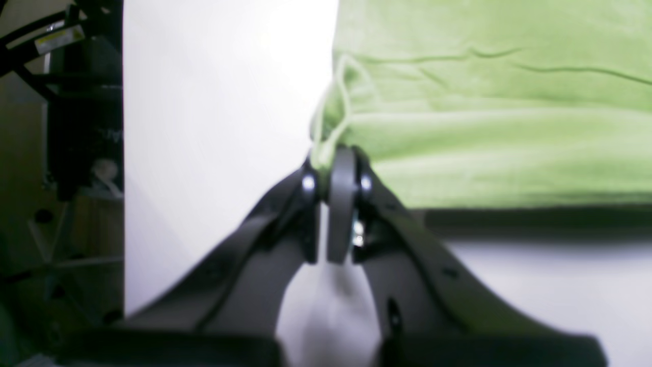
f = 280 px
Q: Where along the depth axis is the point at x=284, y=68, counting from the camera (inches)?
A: 8 in
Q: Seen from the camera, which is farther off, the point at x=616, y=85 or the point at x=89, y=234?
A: The point at x=89, y=234
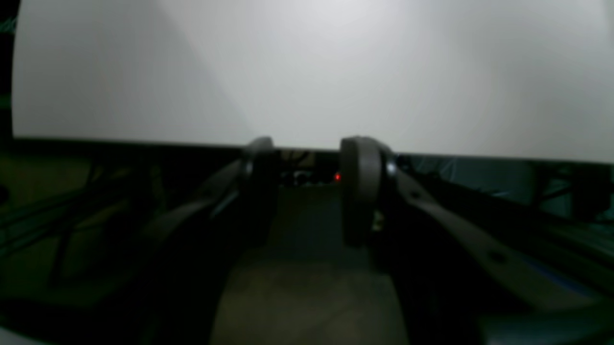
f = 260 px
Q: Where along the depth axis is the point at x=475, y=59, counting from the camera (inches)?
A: 7 in
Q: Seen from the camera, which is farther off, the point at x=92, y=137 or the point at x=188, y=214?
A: The point at x=92, y=137
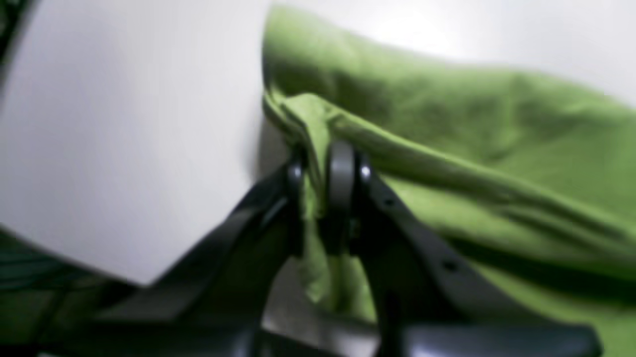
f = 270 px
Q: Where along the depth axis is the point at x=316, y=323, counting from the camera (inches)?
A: 5 in
